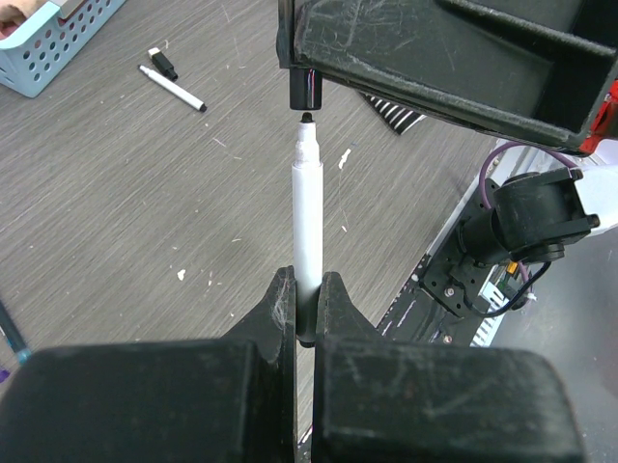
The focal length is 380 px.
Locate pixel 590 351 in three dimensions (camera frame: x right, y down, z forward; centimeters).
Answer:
(37.3, 15.7, 49.6)

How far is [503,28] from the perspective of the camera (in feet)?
0.31

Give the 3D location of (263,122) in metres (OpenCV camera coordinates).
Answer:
(-0.054, -0.130, 0.445)

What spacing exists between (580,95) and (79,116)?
16.66 inches

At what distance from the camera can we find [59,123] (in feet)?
1.22

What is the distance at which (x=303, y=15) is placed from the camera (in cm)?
8.7

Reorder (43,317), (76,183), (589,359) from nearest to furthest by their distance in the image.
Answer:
(43,317) < (76,183) < (589,359)

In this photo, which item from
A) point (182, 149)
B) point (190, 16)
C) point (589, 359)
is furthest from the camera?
point (589, 359)

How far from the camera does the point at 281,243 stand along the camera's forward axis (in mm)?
408

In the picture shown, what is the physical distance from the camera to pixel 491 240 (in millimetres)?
421

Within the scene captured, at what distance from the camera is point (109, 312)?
33.8 cm

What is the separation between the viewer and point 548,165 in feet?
1.91

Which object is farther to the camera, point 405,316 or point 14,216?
point 405,316

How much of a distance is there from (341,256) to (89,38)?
1.181ft

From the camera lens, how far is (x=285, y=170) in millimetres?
436

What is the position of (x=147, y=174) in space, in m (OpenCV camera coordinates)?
(-0.166, -0.060, 0.385)

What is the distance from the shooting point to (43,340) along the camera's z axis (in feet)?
1.04

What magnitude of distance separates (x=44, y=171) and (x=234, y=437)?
0.41 meters

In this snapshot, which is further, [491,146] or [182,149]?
[491,146]

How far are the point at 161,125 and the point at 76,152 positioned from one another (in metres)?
0.09

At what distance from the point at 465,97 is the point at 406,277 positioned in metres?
0.36

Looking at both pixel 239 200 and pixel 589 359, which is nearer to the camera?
pixel 239 200

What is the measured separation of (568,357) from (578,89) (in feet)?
1.66
